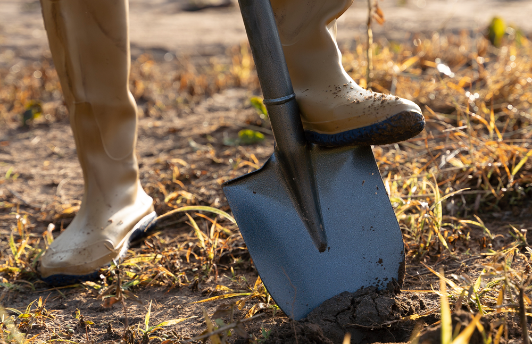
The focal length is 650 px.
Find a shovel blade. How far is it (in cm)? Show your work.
Pixel: (343, 224)
Edge pixels: (236, 219), (402, 238)
Size in pixels = √((402 − 236)² + (238 − 219)²) = 167 px
Real size ≈ 21.6 cm
Depth = focal length × real size / size in pixels = 650 × 21.6 / 167 = 84.1 cm
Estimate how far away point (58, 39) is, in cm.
94.1
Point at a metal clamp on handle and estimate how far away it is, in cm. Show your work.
Pixel: (279, 100)
Edge pixels: (264, 103), (295, 96)
Size in pixels = √((295 − 264)² + (103 − 96)²) = 32 px
Real size ≈ 4.3 cm
Depth = focal length × real size / size in pixels = 650 × 4.3 / 32 = 87.3 cm
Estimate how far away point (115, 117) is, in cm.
103.4
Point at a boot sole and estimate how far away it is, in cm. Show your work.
Pixel: (374, 132)
Edge pixels: (309, 141), (424, 124)
Size in pixels = √((424 − 309)² + (141 − 124)²) = 116 px
Real size ≈ 14.7 cm
Depth = focal length × real size / size in pixels = 650 × 14.7 / 116 = 82.4 cm
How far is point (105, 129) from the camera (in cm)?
102.3
